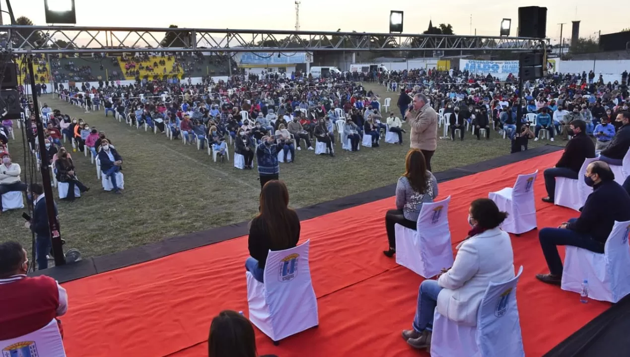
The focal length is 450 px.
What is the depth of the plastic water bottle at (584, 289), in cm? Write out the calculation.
Edges: (584, 279), (584, 303)
Physical size: about 21.7 cm
Apparent size = 303 - 279 = 24 px
Distance = focal length * physical size / apparent size = 450 * 21.7 / 24 = 406.9 cm
